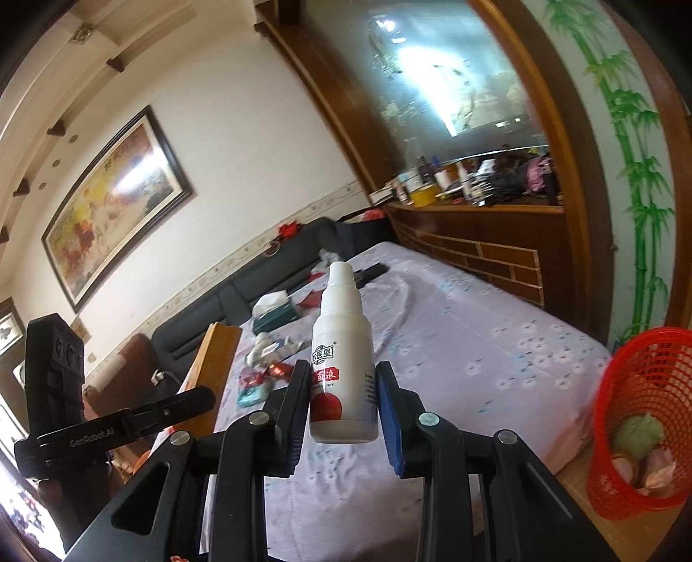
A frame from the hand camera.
Less than 20 cm between the lens and the white spray bottle at (344, 368)? Write 1 for yes and 0 for no.
1
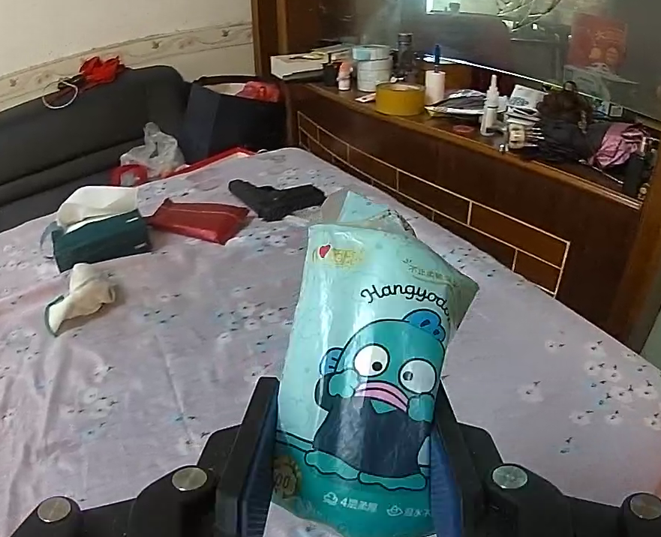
Less than 60 cm between the lens and the surface at (4, 82)? Write 1 for yes and 0 for no.
0
